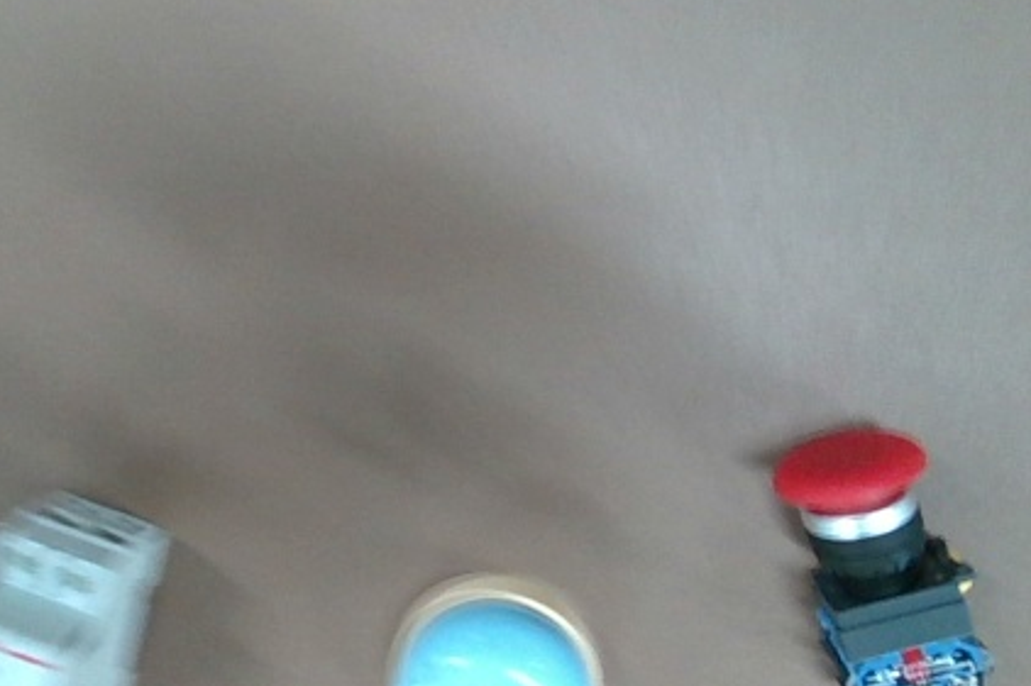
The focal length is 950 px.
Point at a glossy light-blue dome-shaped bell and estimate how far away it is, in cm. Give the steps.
Location: (494, 665)
Edge pixels: (389, 683), (602, 683)
Span in the image = 602 - 389 = 213 px
Real span ~ 6.4 cm
Depth = focal length * real span / span in the image = 950 * 6.4 / 213 = 28.5 cm
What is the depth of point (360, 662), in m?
0.313
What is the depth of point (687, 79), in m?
0.258
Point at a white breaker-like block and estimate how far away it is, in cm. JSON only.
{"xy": [32, 645], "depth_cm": 26.3}
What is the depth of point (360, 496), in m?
0.301
